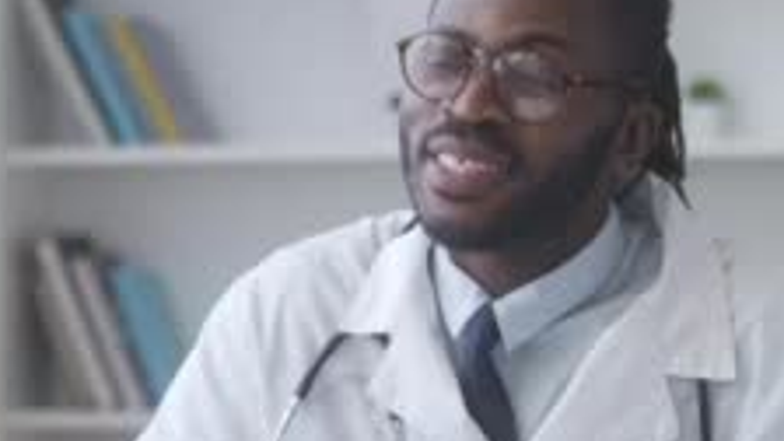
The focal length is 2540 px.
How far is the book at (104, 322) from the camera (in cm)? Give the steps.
Edge pixels: (75, 235), (137, 410)
True span ~ 27.8 cm
Apparent span = sqrt((137 - 75)**2 + (410 - 235)**2) = 186 px
Distance from the camera = focal length * true span / apparent span = 2540 * 27.8 / 186 = 379.6 cm
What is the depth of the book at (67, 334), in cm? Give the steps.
Edge pixels: (31, 239), (100, 411)
True span ~ 27.9 cm
Apparent span = sqrt((100 - 31)**2 + (411 - 239)**2) = 185 px
Distance from the camera = focal length * true span / apparent span = 2540 * 27.9 / 185 = 383.1 cm
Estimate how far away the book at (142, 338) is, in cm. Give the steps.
Edge pixels: (114, 257), (162, 395)
True span ~ 22.0 cm
Apparent span = sqrt((162 - 114)**2 + (395 - 257)**2) = 146 px
Distance from the camera = focal length * true span / apparent span = 2540 * 22.0 / 146 = 382.7 cm
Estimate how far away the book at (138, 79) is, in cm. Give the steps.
Edge pixels: (116, 14), (173, 143)
True span ~ 21.2 cm
Apparent span = sqrt((173 - 116)**2 + (143 - 14)**2) = 141 px
Distance from the camera = focal length * true span / apparent span = 2540 * 21.2 / 141 = 381.9 cm
